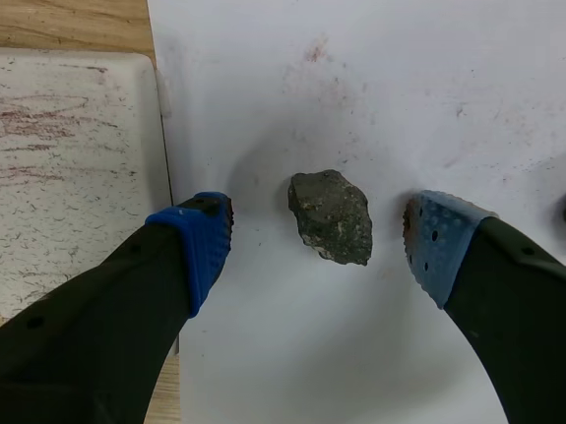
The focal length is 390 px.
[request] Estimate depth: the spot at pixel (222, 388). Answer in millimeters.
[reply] Close to 158 mm.
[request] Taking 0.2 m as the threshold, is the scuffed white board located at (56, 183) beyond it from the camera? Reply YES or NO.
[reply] NO.
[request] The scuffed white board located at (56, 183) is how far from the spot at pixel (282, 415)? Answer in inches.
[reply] ~5.0 in
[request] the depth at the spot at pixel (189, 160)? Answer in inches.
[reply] It's roughly 4.4 in from the lens.
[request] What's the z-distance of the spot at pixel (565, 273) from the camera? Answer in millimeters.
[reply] Somewhere near 74 mm.
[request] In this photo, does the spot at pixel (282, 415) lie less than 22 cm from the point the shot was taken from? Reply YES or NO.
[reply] YES.
